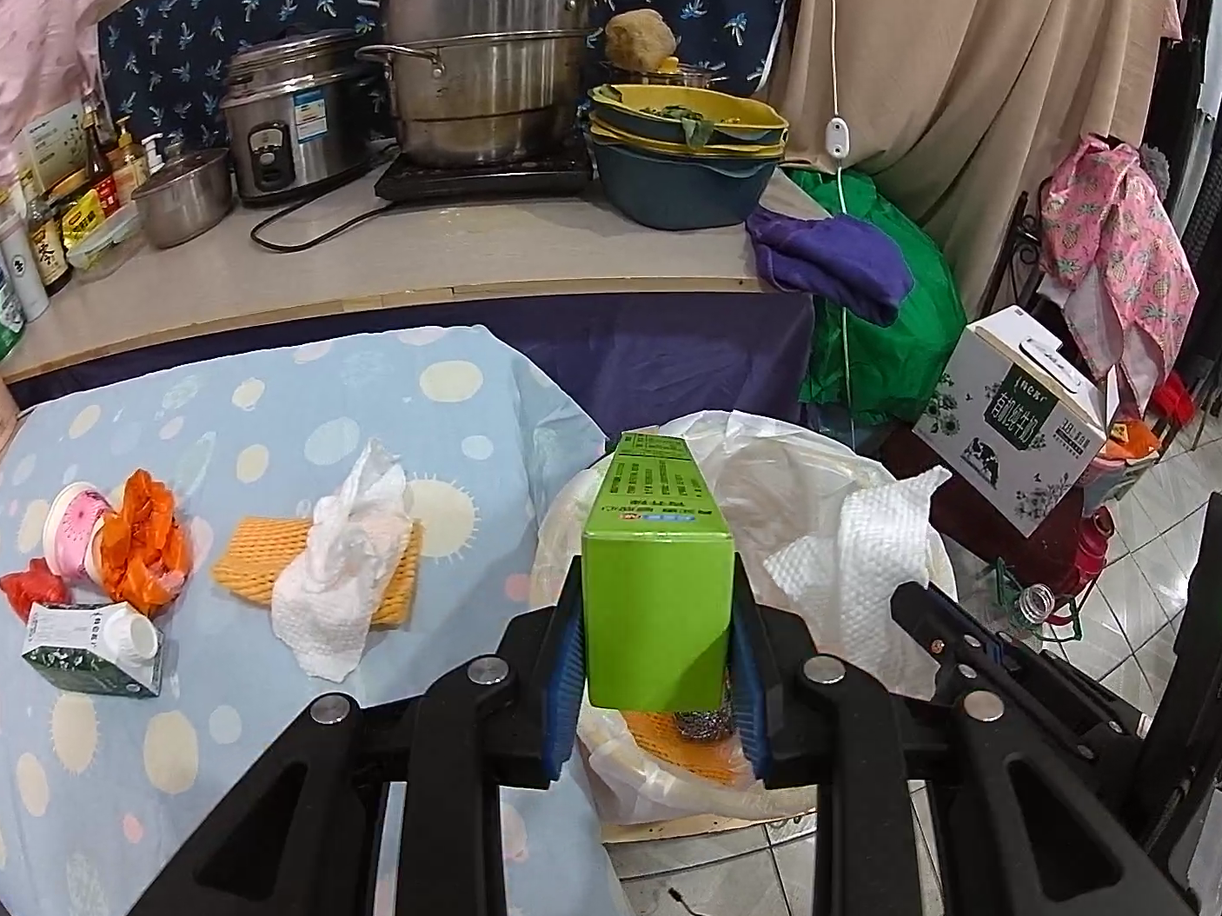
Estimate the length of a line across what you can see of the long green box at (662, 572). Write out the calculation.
Actual span ~ 2.8 cm
Edge pixels: (582, 570), (733, 575)
Span in the image = sqrt((733 - 582)**2 + (575 - 570)**2) = 151 px
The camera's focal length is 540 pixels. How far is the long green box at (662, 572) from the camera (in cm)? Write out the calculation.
Depth = focal length * actual span / span in the image = 540 * 2.8 / 151 = 10.0 cm
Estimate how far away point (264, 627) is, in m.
0.243
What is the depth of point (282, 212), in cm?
58.6
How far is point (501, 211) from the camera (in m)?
0.592
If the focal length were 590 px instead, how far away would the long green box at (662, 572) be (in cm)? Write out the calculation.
Depth = focal length * actual span / span in the image = 590 * 2.8 / 151 = 10.9 cm
